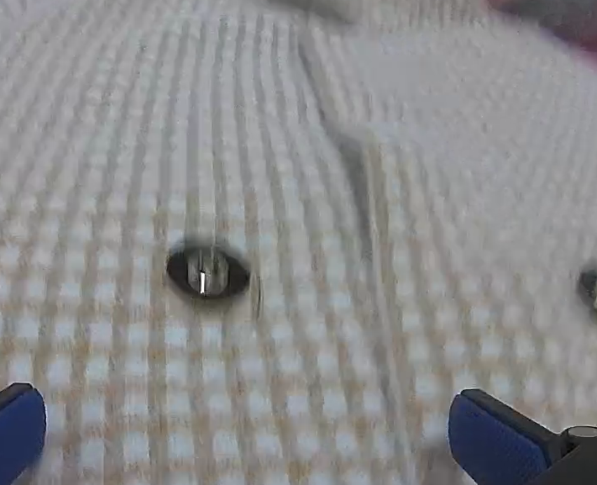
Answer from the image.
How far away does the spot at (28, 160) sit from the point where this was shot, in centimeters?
About 23.0 cm.
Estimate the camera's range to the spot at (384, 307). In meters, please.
About 0.206 m.
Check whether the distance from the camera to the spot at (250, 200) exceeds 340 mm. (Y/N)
N.
